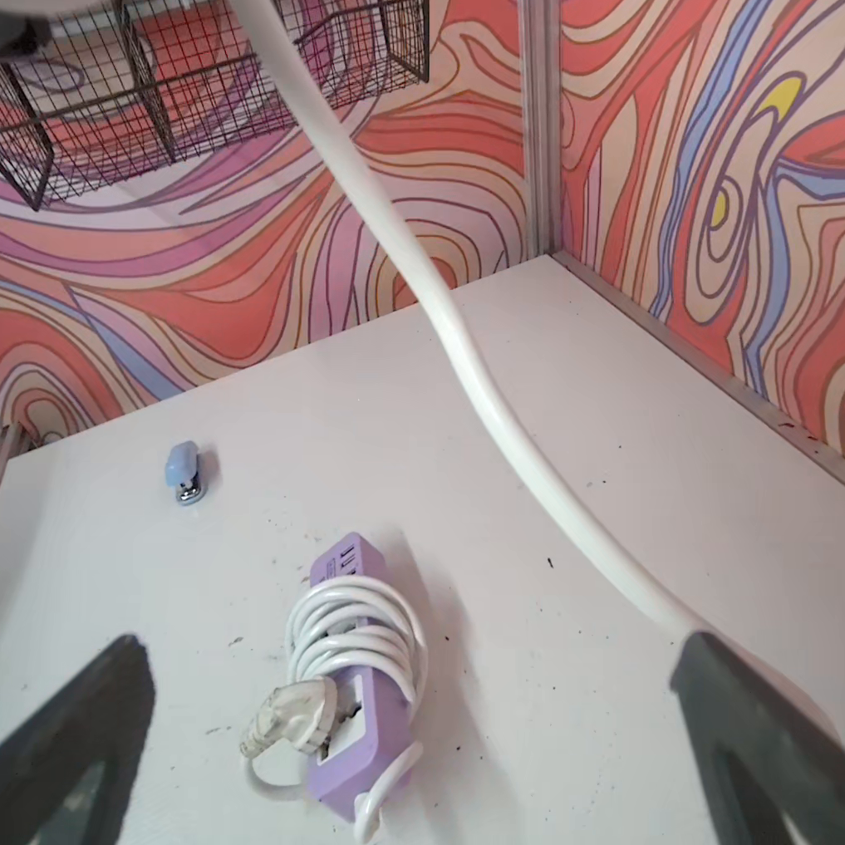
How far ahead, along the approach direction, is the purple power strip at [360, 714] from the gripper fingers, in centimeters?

Still 12.5 centimeters.

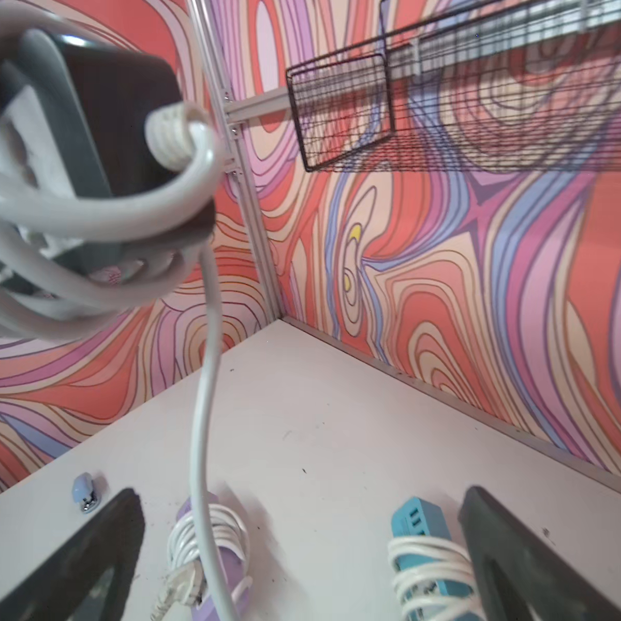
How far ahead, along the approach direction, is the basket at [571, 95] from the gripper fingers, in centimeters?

Still 32.1 centimeters.

